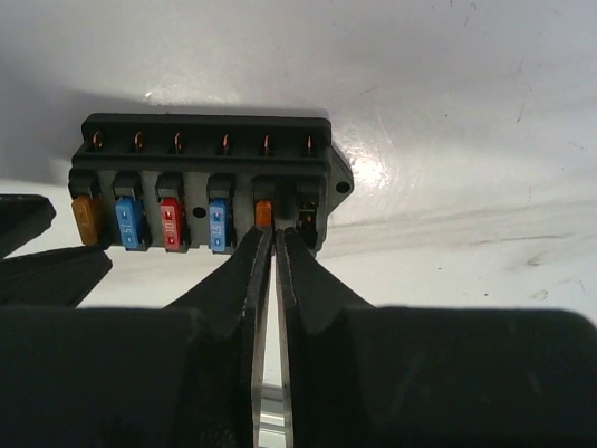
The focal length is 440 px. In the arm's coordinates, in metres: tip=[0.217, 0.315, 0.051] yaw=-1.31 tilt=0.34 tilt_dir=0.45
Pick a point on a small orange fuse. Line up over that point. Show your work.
Small orange fuse: pixel (263, 207)
Spot straight below the gripper: (266, 225)
Error right in the image ≈ -0.001 m
Error up in the image ≈ 0.009 m
Image right, in the arm's axes = (cos(yaw), sin(yaw)) = (cos(-1.31), sin(-1.31)) = (0.258, -0.966)
Image up, in the arm's axes = (-sin(yaw), cos(yaw)) = (0.966, 0.258)
Move = error right · image right + error up · image up = -0.001 · (0.258, -0.966) + 0.009 · (0.966, 0.258) = (0.008, 0.003) m
Goal = tip + move = (0.217, 0.315) + (0.008, 0.003) = (0.225, 0.318) m
Length of the move = √(0.008² + 0.003²) = 0.009 m
Already lined up (within 0.02 m)? 0.009 < 0.02, so yes
